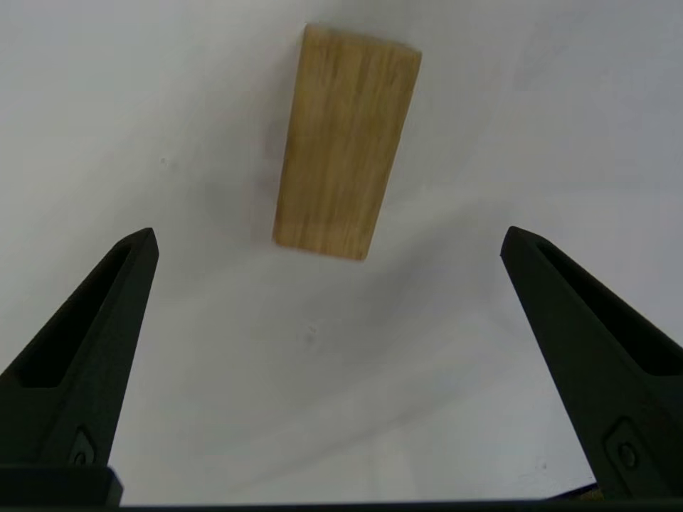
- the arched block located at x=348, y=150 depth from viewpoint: 12.3 cm
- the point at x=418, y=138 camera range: 15.3 cm
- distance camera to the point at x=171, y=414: 21.6 cm
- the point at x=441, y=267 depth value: 17.8 cm
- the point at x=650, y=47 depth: 14.2 cm
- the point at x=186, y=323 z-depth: 18.8 cm
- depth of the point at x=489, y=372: 20.5 cm
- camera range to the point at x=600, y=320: 9.8 cm
